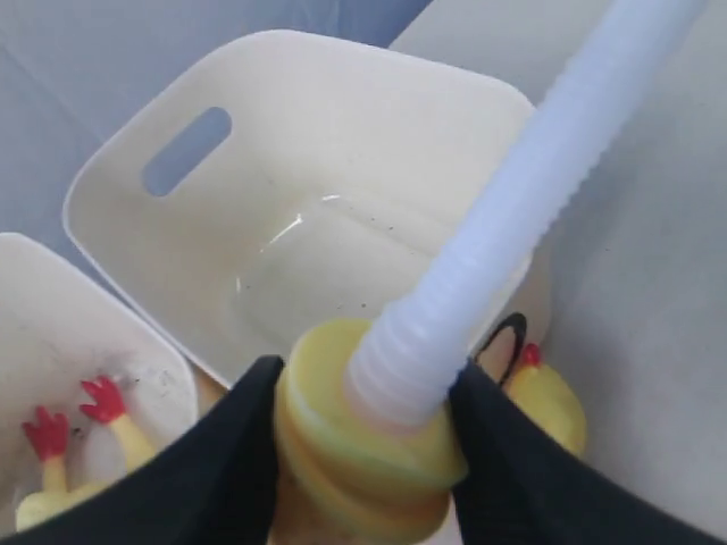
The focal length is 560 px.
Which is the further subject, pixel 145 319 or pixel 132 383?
pixel 132 383

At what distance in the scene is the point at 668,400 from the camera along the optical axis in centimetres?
28.9

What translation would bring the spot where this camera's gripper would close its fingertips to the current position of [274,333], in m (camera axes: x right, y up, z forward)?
(-0.064, -0.029, 0.275)

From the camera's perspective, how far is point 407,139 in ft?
1.130

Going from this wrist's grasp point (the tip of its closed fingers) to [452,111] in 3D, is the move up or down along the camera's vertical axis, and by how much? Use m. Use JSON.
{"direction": "up", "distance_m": 0.102}

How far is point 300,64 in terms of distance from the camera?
1.203ft

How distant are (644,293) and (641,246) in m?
0.034

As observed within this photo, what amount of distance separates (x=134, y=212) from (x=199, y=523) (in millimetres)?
329

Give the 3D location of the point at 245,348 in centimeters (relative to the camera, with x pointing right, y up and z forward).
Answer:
(-8.1, -7.1, 39.1)

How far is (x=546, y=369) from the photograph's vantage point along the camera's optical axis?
0.887 feet

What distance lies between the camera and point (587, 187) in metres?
0.386

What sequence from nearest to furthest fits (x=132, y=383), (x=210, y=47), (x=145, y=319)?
1. (x=145, y=319)
2. (x=132, y=383)
3. (x=210, y=47)

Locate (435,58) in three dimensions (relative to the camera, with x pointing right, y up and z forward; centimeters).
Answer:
(7.0, 18.1, 53.9)

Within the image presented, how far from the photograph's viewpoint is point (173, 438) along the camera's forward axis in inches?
14.55

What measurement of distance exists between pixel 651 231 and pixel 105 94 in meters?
0.460

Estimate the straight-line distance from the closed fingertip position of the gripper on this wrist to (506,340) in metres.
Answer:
0.164

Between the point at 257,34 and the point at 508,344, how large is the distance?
252mm

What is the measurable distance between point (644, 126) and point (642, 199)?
0.068 metres

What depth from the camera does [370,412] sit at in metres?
0.090

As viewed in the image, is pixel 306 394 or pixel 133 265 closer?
pixel 306 394

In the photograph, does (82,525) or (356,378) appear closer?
(82,525)

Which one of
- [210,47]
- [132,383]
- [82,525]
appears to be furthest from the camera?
[210,47]

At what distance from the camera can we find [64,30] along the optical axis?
464mm

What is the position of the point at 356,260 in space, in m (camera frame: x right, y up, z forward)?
(-0.004, -0.010, 0.411)

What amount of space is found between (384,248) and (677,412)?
206mm

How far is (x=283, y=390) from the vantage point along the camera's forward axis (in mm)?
96

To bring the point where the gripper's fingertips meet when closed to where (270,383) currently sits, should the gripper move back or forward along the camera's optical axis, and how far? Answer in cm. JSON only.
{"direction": "back", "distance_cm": 1.9}
